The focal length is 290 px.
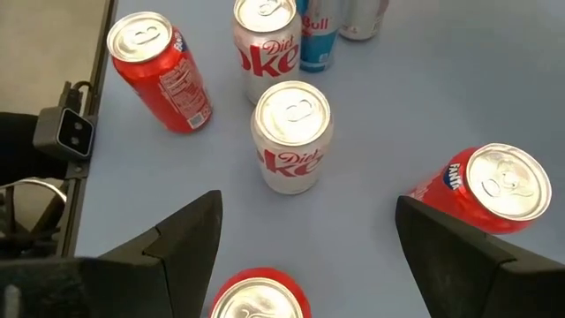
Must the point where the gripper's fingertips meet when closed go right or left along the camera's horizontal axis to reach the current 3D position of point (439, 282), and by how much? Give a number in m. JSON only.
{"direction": "right", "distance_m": 0.033}

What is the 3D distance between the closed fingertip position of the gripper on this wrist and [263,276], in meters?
0.09

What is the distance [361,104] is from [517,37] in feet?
0.83

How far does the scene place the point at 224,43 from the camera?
38.9 centimetres

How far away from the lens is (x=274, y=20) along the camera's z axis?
246mm

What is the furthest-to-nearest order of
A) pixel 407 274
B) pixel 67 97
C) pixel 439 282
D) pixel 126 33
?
pixel 67 97, pixel 407 274, pixel 126 33, pixel 439 282

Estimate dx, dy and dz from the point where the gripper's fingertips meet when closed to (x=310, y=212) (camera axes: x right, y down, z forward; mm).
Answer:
(14, 36, 195)

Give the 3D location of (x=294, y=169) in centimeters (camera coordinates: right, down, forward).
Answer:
(0.6, 0.7, 23.1)

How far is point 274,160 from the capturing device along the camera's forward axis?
0.729 feet

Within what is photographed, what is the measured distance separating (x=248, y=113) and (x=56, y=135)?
19.9cm

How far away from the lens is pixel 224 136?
338 mm

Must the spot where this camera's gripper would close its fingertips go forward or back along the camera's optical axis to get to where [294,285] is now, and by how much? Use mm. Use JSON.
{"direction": "forward", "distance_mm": 70}

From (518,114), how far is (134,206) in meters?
0.46

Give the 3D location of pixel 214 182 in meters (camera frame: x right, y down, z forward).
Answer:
(-0.080, 0.024, 0.317)

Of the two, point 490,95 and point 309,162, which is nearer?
point 309,162

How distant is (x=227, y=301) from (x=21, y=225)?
4.375ft

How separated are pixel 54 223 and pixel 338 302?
1.18 metres

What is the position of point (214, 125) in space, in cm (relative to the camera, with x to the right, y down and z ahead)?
(-8.6, -4.2, 34.3)

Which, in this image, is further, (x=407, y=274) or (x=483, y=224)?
(x=407, y=274)

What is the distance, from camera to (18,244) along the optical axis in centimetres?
98.1

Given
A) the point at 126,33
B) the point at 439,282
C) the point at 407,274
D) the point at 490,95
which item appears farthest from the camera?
the point at 490,95

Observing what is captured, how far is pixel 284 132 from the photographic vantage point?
20.7cm

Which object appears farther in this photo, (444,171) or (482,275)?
(444,171)

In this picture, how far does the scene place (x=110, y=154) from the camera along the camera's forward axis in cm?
33.2

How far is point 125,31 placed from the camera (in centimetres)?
24.2

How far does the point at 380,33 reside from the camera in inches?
15.70
